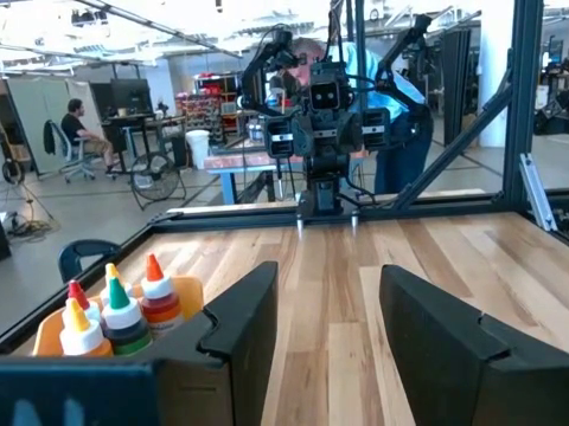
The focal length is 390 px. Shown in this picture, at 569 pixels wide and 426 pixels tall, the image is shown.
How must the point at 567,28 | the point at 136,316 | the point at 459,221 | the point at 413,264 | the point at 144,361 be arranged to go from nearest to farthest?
1. the point at 144,361
2. the point at 136,316
3. the point at 413,264
4. the point at 459,221
5. the point at 567,28

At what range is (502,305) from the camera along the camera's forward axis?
41.5cm

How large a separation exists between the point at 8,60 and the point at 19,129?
0.788 metres

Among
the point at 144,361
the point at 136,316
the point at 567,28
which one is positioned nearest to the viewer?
the point at 144,361

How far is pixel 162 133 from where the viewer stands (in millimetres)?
4460

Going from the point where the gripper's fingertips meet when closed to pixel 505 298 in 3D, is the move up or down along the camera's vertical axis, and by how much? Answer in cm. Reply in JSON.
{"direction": "down", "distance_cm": 7.9}

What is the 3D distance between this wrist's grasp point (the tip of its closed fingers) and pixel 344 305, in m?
0.366

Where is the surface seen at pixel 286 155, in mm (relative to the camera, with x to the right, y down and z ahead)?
(3, -91, 609)

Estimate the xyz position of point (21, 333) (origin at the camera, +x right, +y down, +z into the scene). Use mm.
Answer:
(-320, 147, 476)

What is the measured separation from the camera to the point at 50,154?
446.5 centimetres

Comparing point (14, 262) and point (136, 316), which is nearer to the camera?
point (136, 316)

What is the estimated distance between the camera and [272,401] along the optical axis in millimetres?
332

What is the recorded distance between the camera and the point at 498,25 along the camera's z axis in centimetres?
364.6

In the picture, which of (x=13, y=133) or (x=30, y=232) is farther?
(x=13, y=133)

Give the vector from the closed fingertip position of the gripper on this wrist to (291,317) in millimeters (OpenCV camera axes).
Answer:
(-7, 104, 343)

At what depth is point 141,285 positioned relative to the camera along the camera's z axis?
367 millimetres

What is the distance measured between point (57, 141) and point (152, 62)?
1409mm

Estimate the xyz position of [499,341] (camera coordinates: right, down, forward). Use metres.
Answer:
(0.036, 0.022, 0.062)

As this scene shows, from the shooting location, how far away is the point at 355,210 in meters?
0.756

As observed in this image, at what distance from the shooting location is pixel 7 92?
13.557ft

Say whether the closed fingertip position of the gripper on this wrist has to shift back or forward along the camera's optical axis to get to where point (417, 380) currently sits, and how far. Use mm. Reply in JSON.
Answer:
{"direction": "back", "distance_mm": 28}

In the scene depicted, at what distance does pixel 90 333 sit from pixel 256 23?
4.367 meters

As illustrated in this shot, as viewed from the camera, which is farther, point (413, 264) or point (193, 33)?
point (193, 33)

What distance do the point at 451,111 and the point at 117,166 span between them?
3.787 meters

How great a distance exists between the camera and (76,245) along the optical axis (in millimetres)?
680

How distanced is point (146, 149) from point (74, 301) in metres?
4.396

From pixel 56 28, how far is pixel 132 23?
32.41 inches
